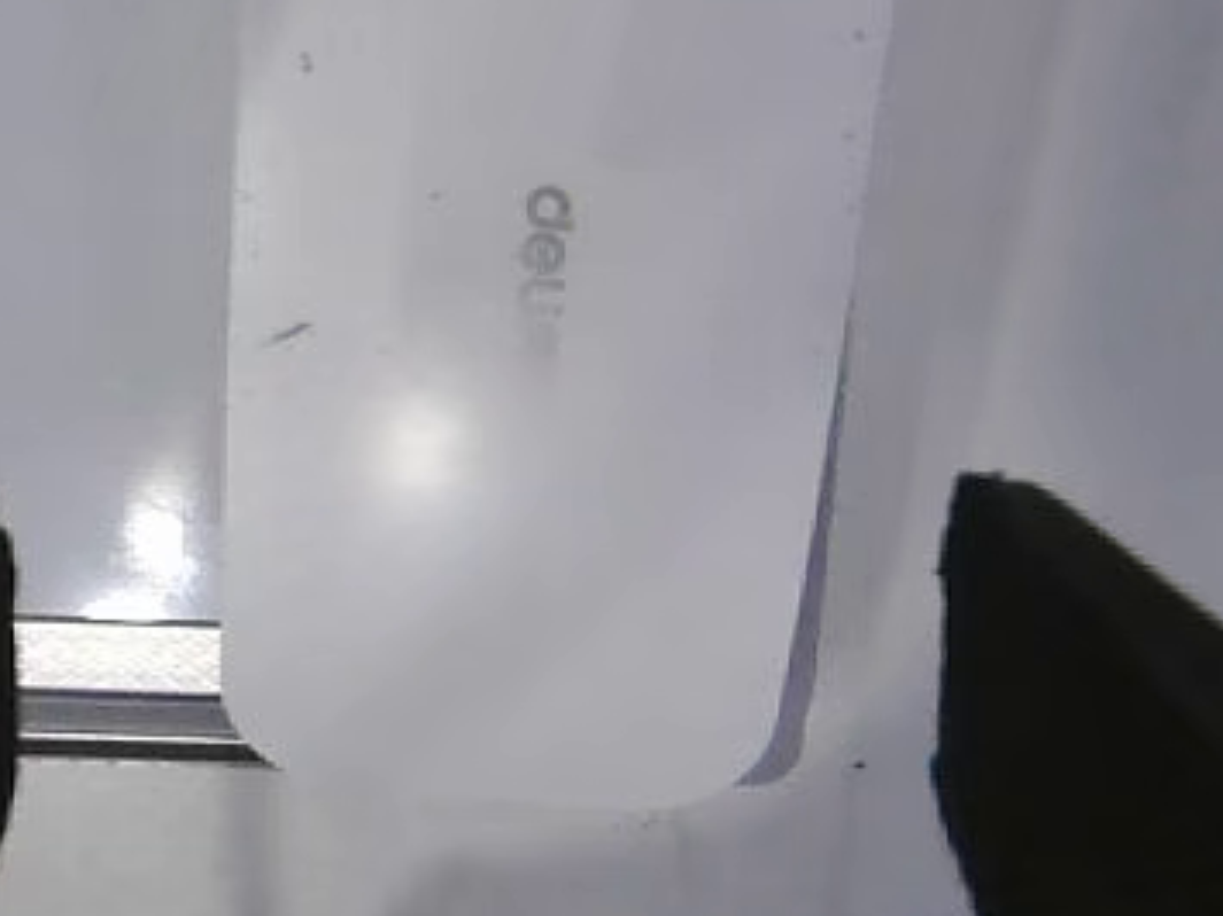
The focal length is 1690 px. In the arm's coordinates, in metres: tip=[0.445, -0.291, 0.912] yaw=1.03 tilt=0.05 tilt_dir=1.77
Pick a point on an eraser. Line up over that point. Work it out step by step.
Eraser: pixel (570, 163)
Spot straight below the gripper: (446, 299)
Gap right in the image ≈ 0.011 m
Gap up in the image ≈ 0.014 m
Image right, in the arm's axes = (cos(yaw), sin(yaw)) = (cos(1.03), sin(1.03)) = (0.515, 0.857)
Image up, in the arm's axes = (-sin(yaw), cos(yaw)) = (-0.857, 0.515)
Move = gap right × image right + gap up × image up = 0.011 × (0.515, 0.857) + 0.014 × (-0.857, 0.515) = (-0.006, 0.017) m
Target = tip + move = (0.445, -0.291) + (-0.006, 0.017) = (0.439, -0.274) m
Distance to move = √((-0.006)² + 0.017²) = 0.018 m
Lined up already (within 0.02 m)? 0.018 < 0.02, so yes
